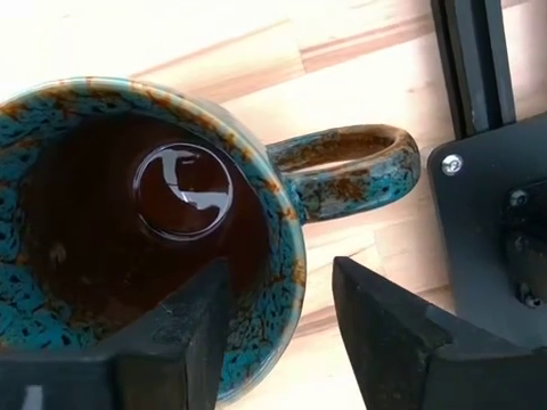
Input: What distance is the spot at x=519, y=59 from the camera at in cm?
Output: Roughly 20.1cm.
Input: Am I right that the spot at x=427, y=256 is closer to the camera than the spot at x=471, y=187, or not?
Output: No.
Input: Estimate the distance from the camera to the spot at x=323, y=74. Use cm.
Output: Roughly 19.9cm.
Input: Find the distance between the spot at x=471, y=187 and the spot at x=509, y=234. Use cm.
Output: Roughly 2.8cm.
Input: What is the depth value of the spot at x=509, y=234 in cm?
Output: Roughly 17.7cm.
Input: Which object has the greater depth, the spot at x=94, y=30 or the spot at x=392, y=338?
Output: The spot at x=94, y=30.
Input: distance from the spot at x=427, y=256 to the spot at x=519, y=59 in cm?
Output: Roughly 11.6cm.
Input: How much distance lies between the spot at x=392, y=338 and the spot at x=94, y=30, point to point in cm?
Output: Roughly 20.4cm.
